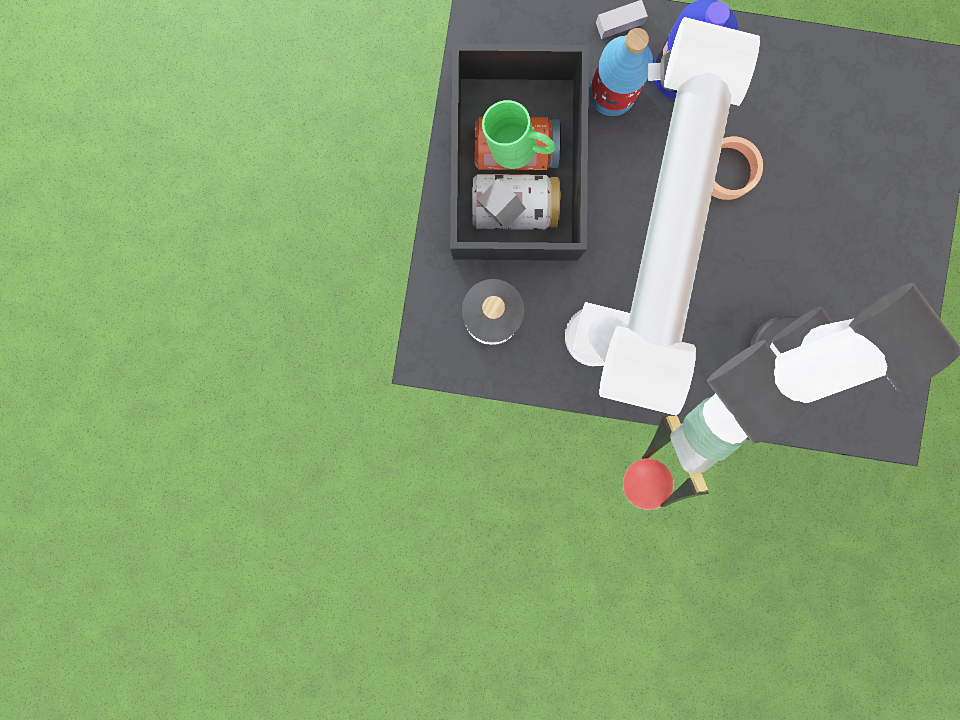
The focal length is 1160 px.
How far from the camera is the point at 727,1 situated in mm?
2553

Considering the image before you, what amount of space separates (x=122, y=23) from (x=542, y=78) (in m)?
1.175

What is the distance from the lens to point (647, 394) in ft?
3.728

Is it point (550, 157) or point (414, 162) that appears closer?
point (550, 157)

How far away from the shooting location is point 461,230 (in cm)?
185.7

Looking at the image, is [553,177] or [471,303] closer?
[471,303]

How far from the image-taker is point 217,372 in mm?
2550

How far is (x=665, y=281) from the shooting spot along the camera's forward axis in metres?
1.147

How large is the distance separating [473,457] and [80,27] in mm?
1289

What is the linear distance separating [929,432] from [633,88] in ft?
4.191

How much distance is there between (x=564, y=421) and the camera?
100.25 inches

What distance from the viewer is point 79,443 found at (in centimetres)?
254.9

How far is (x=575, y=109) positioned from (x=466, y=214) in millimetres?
238

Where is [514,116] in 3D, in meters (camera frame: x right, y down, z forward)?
(0.052, -0.365, 1.734)

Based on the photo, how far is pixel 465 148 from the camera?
1.859 meters

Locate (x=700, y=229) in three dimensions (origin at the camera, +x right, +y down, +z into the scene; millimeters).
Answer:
(222, -132, 1164)

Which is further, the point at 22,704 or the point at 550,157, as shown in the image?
the point at 22,704
